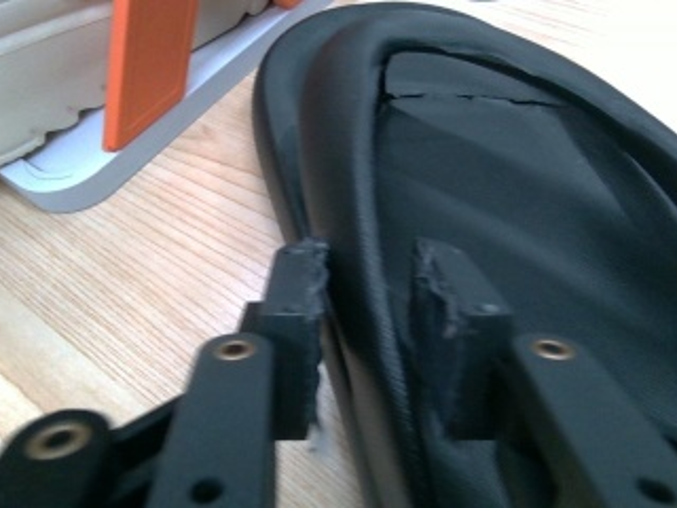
<question>Which is nearer in depth, the surface at column 390, row 398 or the surface at column 644, row 168?
a) the surface at column 644, row 168
b) the surface at column 390, row 398</question>
<answer>b)</answer>
<question>I wonder if the surface at column 661, row 335 is further away from the camera than the surface at column 161, row 187.
a) Yes
b) No</question>
<answer>b)</answer>
<question>Of the two, the surface at column 508, row 324 and the surface at column 197, row 193, which one is farther back?
a) the surface at column 508, row 324
b) the surface at column 197, row 193</question>
<answer>b)</answer>
<question>Report the depth value at the surface at column 104, row 445.
a) 1.3 inches
b) 2.1 inches</question>
<answer>b)</answer>
<question>If you stretched a string from the surface at column 644, row 168 straight to the surface at column 661, row 335, how long would it be?
a) 0.7 inches
b) 1.3 inches
c) 2.5 inches
d) 0.4 inches</question>
<answer>c)</answer>
<question>Now find how far the surface at column 390, row 398 is from the surface at column 197, row 193.
a) 4.8 inches
b) 2.4 inches
c) 9.7 inches</question>
<answer>a)</answer>
